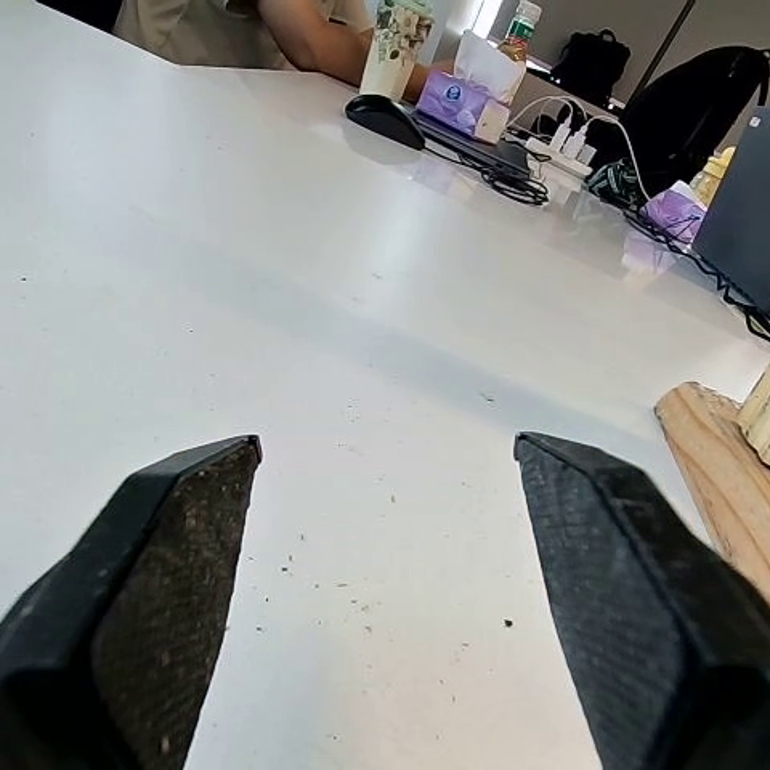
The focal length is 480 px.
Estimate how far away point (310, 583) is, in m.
0.123
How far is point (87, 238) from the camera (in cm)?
19.7
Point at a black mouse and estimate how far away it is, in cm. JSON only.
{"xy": [371, 111], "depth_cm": 59.4}
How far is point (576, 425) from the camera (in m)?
0.231
